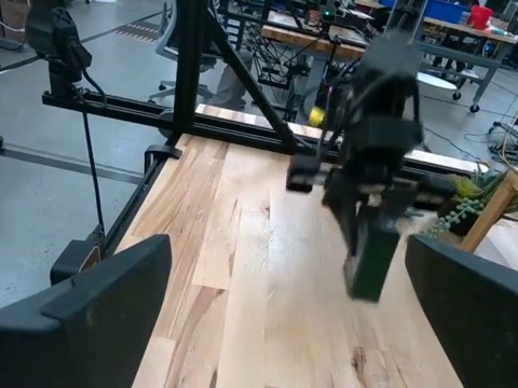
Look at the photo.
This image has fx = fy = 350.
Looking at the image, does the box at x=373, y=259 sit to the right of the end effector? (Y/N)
Y
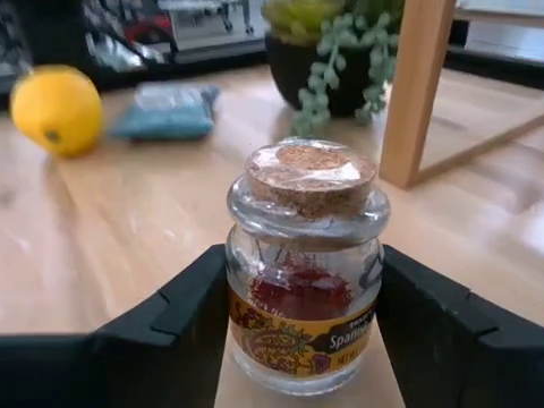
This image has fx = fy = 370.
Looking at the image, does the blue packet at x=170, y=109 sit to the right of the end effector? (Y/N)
N
